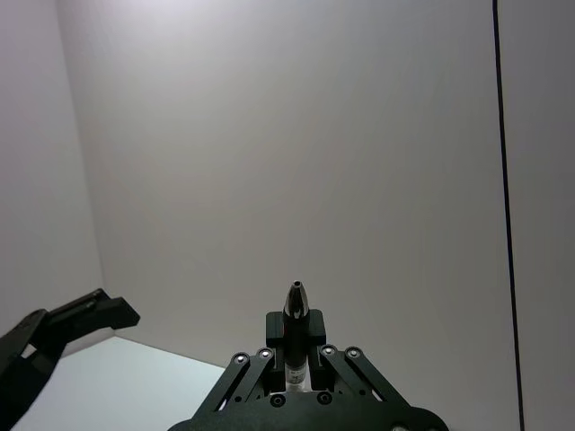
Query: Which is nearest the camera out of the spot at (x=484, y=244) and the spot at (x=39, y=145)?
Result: The spot at (x=484, y=244)
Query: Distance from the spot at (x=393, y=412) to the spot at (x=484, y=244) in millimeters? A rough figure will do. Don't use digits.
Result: Three hundred eighty-eight millimetres
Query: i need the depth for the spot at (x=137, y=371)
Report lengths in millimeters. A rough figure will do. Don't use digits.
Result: Seven hundred thirty-five millimetres
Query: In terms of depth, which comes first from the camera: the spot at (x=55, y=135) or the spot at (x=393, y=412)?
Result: The spot at (x=393, y=412)
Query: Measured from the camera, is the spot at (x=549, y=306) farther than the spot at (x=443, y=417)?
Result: No
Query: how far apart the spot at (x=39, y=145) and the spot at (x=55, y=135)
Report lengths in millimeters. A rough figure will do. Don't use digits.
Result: Forty-two millimetres
